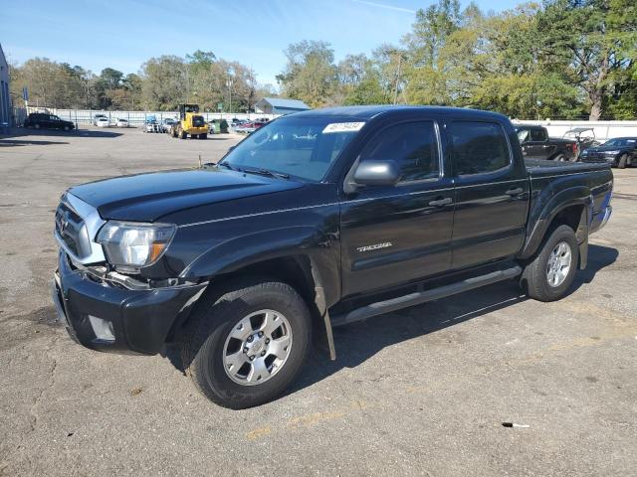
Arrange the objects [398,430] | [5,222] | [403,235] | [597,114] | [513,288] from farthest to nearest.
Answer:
1. [597,114]
2. [5,222]
3. [513,288]
4. [403,235]
5. [398,430]

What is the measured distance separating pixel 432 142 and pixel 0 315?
4065 mm

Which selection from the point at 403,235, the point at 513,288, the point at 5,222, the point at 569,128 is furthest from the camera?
the point at 569,128

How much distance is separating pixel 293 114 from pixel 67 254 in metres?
2.25

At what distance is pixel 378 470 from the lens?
8.86 feet

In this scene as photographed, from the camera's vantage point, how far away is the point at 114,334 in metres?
2.87

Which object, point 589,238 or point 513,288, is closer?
point 513,288

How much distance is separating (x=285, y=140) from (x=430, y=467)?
8.73 feet

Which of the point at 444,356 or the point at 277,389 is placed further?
the point at 444,356

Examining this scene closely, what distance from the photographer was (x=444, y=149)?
4.11 m

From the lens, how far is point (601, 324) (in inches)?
188

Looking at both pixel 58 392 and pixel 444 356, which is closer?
pixel 58 392

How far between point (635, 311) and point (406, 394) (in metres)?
3.09

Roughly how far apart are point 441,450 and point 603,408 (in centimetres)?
126

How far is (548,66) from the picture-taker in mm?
41750

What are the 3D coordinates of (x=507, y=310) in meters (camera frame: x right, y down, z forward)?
(1.88, 0.72, 5.08)

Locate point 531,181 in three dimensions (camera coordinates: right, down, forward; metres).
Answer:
(2.01, -0.54, 4.79)

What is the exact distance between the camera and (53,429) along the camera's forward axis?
2.96 metres

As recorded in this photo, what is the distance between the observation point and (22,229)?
7.92 meters

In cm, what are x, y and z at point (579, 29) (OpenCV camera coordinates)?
(1930, -1548, 3762)

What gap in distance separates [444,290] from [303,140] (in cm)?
169

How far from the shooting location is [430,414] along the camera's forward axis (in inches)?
127

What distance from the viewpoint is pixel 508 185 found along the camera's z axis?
4547 millimetres
